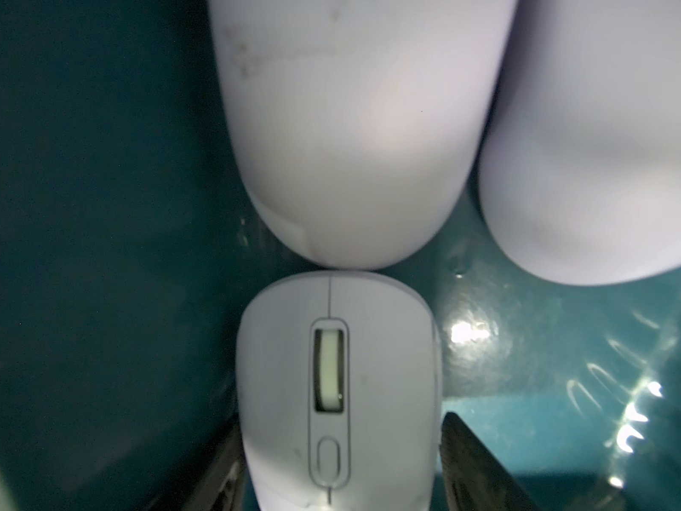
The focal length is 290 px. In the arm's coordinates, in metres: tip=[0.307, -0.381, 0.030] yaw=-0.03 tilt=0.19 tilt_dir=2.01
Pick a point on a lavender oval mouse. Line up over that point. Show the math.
Lavender oval mouse: at (337, 376)
Spot straight below the gripper: (343, 423)
Gap right in the image ≈ 0.000 m
Gap up in the image ≈ 0.025 m
Image right, in the arm's axes = (cos(yaw), sin(yaw)) = (cos(-0.03), sin(-0.03)) = (1.000, -0.030)
Image up, in the arm's axes = (-sin(yaw), cos(yaw)) = (0.030, 1.000)
Move = gap right × image right + gap up × image up = 0.000 × (1.000, -0.030) + 0.025 × (0.030, 1.000) = (0.001, 0.025) m
Goal = tip + move = (0.307, -0.381) + (0.001, 0.025) = (0.308, -0.356) m
Distance to move = √(0.001² + 0.025²) = 0.025 m
Lined up before the move (within 0.02 m)? 0.025 ≥ 0.02, so no
